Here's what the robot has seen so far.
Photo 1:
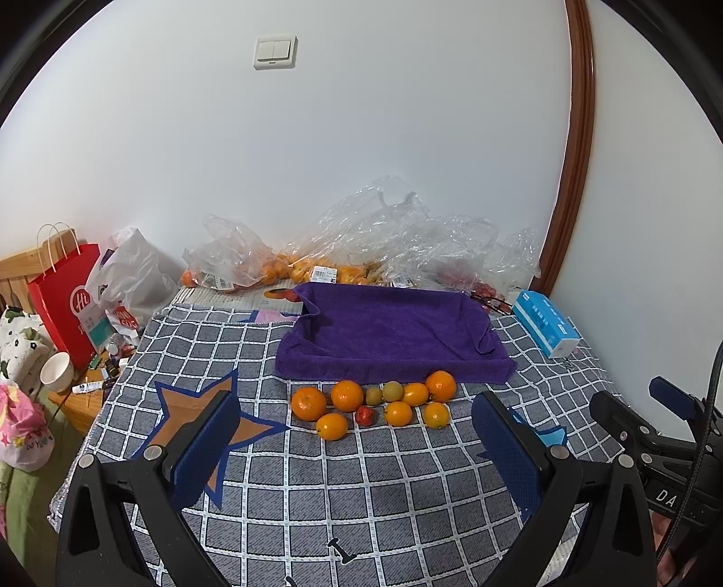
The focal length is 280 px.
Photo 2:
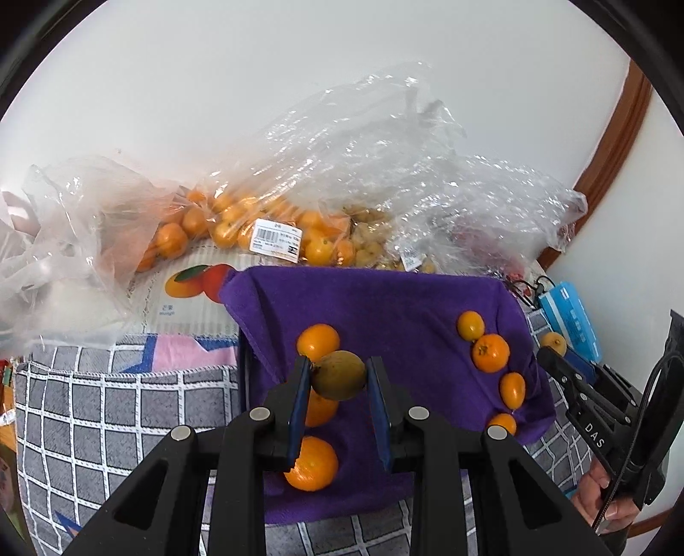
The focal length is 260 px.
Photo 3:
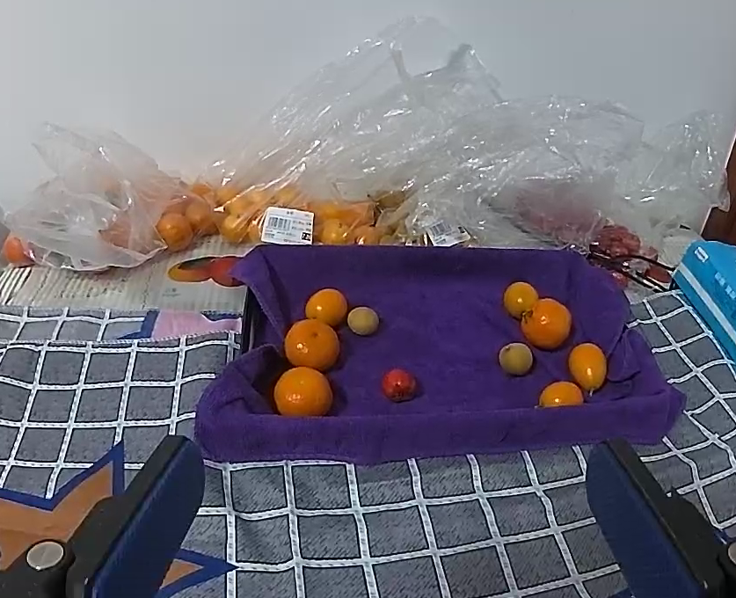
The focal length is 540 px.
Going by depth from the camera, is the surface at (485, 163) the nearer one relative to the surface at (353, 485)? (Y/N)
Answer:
N
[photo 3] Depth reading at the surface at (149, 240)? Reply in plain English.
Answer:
The surface at (149, 240) is at a depth of 46.8 cm.
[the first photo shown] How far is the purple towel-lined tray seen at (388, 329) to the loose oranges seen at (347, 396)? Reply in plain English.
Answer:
A string stretched from the purple towel-lined tray seen at (388, 329) to the loose oranges seen at (347, 396) would measure 18.1 cm.
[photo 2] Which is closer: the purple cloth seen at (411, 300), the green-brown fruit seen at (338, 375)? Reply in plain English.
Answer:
Of the green-brown fruit seen at (338, 375) and the purple cloth seen at (411, 300), the one nearer the lens is the green-brown fruit.
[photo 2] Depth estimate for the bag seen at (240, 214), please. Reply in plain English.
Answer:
Relative to the camera, the bag seen at (240, 214) sits at a depth of 26.5 cm.
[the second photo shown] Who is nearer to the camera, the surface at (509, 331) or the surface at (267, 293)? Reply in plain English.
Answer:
Between the surface at (509, 331) and the surface at (267, 293), the one closer to the camera is the surface at (267, 293).
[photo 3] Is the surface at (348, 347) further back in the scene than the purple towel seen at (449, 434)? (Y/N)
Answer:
Y
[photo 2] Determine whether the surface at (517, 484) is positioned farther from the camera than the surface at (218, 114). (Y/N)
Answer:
N
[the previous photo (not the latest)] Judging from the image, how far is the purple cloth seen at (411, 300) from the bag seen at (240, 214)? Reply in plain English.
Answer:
The direct distance between the purple cloth seen at (411, 300) and the bag seen at (240, 214) works out to 21.1 cm.
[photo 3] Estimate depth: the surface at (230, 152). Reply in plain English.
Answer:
The image puts the surface at (230, 152) at a depth of 55.2 cm.
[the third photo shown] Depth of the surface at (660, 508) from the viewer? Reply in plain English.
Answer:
The surface at (660, 508) sits 8.1 cm from the camera.
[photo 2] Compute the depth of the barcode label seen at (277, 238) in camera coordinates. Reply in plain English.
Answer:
The range from the camera to the barcode label seen at (277, 238) is 27.1 cm.
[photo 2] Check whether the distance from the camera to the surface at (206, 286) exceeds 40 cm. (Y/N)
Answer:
N
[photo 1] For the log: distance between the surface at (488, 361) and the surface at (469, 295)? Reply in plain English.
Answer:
The direct distance between the surface at (488, 361) and the surface at (469, 295) works out to 21.2 cm.
